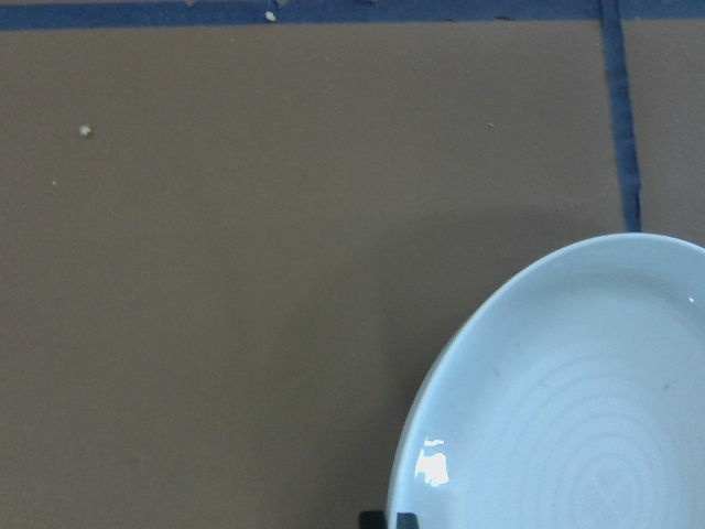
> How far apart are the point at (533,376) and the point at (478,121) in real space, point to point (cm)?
10.3 cm
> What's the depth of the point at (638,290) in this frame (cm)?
19.4 cm
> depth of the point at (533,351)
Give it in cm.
18.6 cm
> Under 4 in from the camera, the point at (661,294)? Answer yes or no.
No
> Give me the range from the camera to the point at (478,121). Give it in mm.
210 mm
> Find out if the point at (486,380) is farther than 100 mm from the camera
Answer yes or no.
Yes
